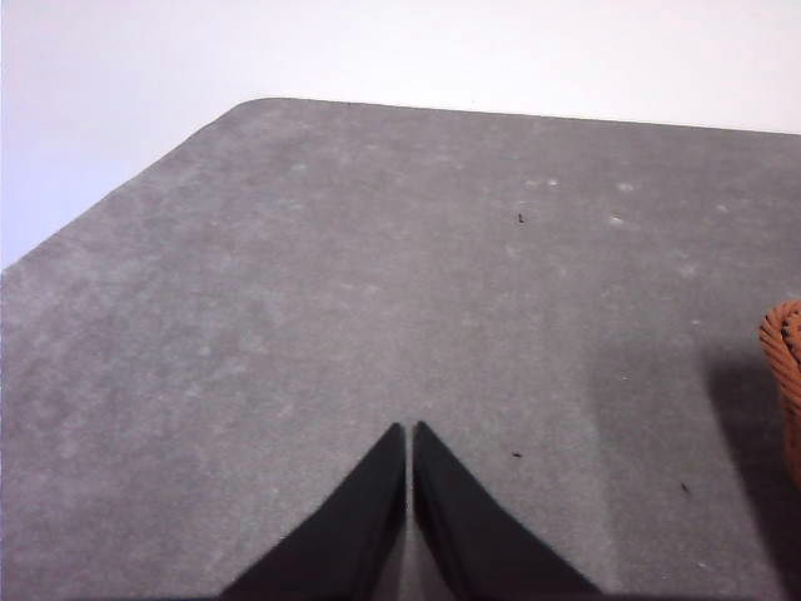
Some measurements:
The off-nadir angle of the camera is 55°.
